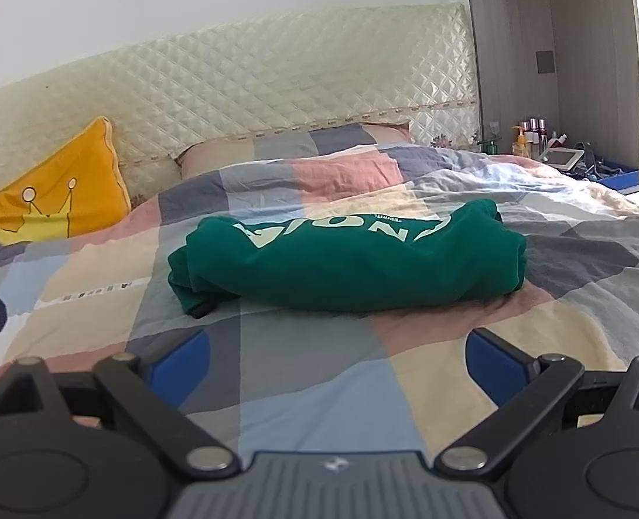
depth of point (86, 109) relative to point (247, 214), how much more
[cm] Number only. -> 21.8
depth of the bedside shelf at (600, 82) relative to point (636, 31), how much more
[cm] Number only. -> 25.2
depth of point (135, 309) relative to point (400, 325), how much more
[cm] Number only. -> 13.0
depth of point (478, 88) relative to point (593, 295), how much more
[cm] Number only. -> 90.9
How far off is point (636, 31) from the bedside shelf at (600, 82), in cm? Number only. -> 26.6
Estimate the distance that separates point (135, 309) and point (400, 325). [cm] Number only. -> 40.7
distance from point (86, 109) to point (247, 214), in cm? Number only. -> 71.8
